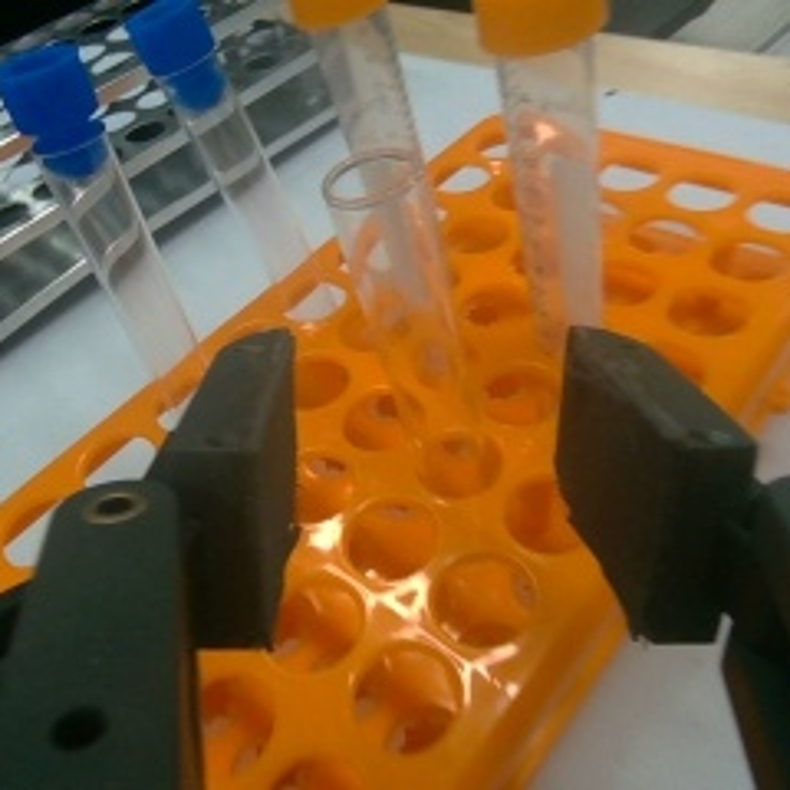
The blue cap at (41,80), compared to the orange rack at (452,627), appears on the left side in the image.
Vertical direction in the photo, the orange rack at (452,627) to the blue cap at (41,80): up.
